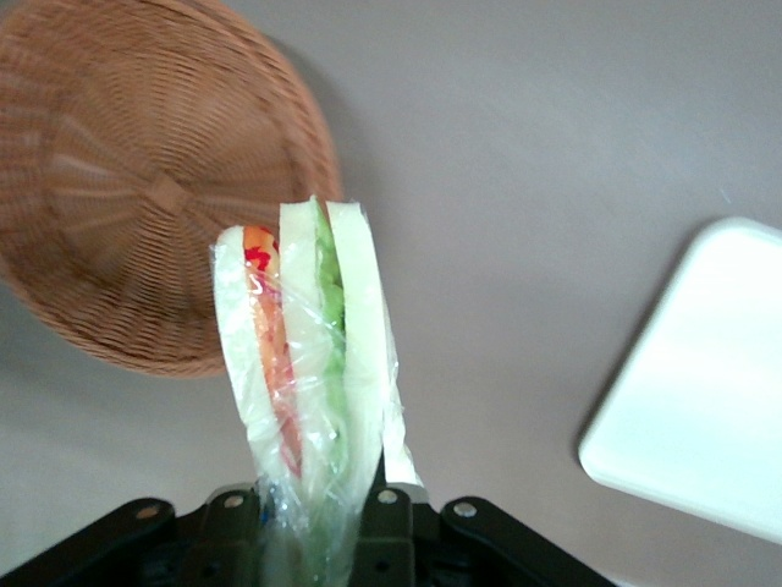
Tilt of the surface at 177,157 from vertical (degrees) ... 89 deg
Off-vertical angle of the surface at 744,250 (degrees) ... 89 deg
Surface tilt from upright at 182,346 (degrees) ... 31 deg
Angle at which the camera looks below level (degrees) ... 72 deg
